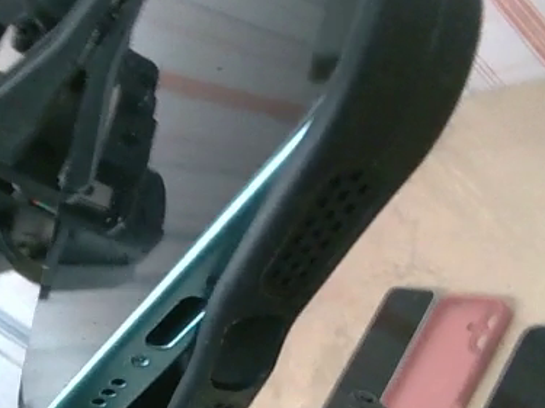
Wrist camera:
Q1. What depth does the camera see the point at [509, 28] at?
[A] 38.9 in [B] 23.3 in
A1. B

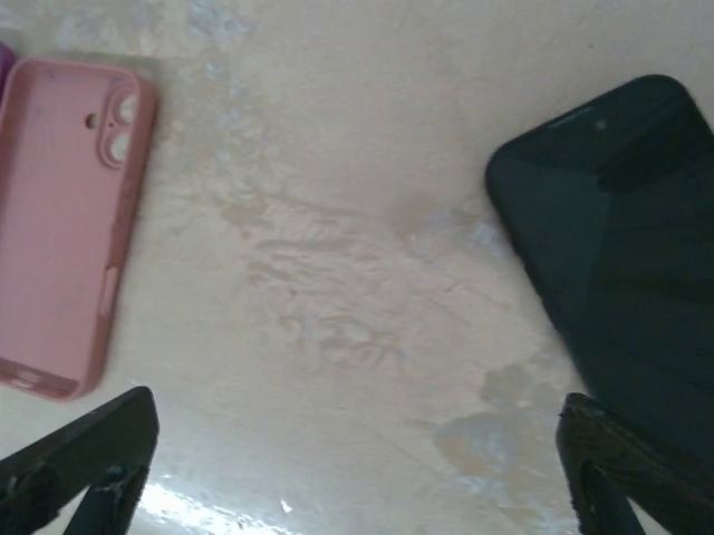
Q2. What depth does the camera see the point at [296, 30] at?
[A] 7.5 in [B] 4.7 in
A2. A

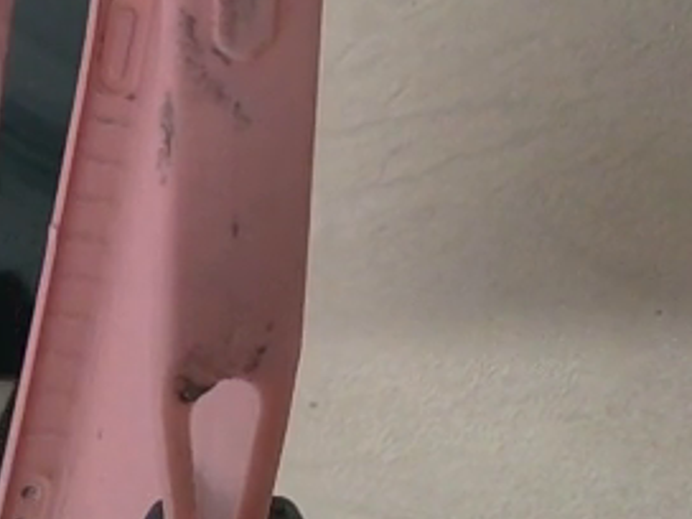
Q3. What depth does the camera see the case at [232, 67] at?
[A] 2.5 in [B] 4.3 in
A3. A

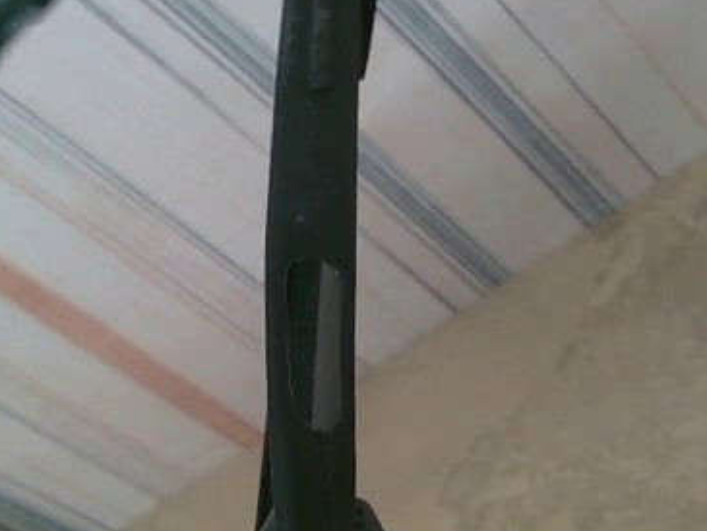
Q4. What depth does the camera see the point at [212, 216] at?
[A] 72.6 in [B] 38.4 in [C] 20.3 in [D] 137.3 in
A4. C

